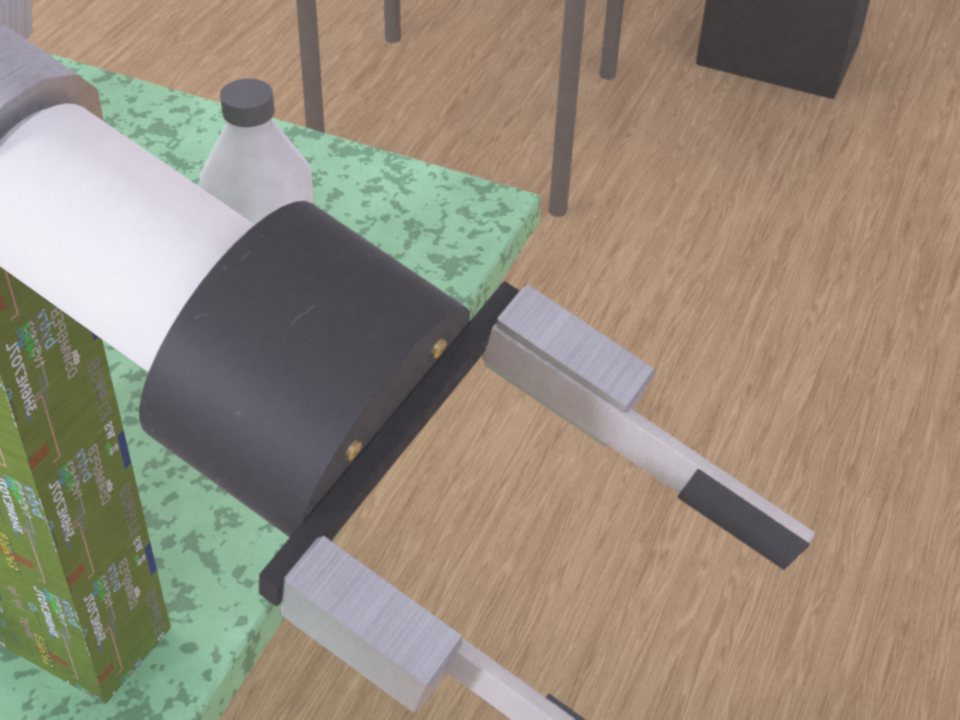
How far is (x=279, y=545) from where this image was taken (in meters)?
0.795

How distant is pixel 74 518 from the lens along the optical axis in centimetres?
62.7

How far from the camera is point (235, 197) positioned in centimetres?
79.6

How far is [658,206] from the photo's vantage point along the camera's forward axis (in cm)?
205.8

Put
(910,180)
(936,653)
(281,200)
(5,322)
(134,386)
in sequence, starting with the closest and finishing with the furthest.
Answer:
1. (5,322)
2. (281,200)
3. (134,386)
4. (936,653)
5. (910,180)

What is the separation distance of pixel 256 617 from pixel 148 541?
0.093 m

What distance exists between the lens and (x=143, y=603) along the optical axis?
71.5 cm

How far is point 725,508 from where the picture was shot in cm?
33.4

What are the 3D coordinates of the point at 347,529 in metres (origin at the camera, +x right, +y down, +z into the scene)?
(-0.157, 0.200, 1.612)

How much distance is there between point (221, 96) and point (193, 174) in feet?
0.897

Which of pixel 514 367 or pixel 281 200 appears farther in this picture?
pixel 281 200

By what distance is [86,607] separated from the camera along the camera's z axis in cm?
66.5

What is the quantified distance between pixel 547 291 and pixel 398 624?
1632mm

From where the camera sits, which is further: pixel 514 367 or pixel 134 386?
pixel 134 386

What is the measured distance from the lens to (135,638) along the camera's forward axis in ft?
2.365

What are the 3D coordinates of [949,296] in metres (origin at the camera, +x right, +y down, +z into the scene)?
(0.664, -0.090, 1.931)

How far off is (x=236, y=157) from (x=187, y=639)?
0.274 metres

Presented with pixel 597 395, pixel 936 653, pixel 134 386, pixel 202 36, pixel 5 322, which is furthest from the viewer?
pixel 202 36

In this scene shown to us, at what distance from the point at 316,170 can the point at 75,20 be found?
5.000 ft

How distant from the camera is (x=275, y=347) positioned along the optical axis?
0.301 metres

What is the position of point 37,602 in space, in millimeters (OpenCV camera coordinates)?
(-219, 120, 676)

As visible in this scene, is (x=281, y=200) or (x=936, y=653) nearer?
(x=281, y=200)

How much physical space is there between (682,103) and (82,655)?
5.732 ft
